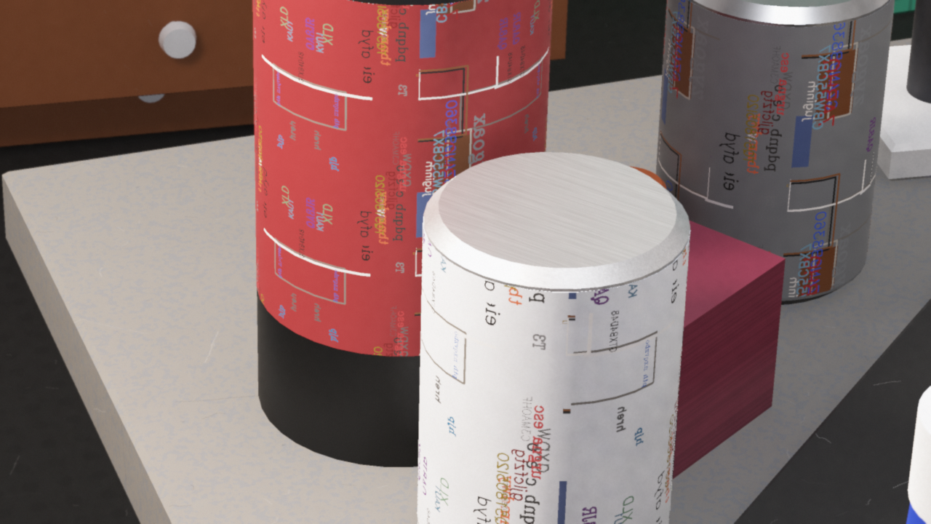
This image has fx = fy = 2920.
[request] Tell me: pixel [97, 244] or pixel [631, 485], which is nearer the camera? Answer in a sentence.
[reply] It looks like pixel [631, 485] is nearer.
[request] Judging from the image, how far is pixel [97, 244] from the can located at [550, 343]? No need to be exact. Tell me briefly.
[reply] 0.27 metres
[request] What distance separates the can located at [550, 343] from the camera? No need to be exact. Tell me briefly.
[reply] About 0.79 metres from the camera.
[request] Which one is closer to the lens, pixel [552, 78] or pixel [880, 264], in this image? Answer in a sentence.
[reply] Pixel [880, 264] is in front.
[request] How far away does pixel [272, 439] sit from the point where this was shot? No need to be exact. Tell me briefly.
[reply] Around 0.90 metres.
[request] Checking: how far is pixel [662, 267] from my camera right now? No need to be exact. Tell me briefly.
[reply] 0.79 metres from the camera.
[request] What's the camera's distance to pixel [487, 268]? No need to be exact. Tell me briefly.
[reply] Looks like 0.78 metres.
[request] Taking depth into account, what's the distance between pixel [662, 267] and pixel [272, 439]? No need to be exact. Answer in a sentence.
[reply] The distance is about 0.17 metres.
